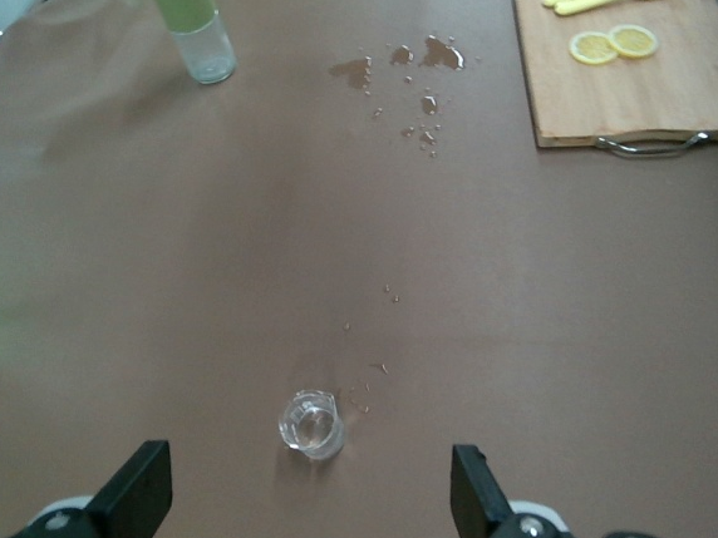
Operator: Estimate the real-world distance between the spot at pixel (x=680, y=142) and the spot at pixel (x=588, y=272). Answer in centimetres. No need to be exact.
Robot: 21 cm
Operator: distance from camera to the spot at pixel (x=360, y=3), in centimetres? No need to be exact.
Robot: 77 cm
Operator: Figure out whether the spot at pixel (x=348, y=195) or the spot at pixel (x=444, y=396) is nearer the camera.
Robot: the spot at pixel (x=444, y=396)
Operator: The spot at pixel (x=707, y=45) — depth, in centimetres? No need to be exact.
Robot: 60 cm
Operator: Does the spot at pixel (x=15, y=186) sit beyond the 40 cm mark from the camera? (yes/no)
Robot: yes
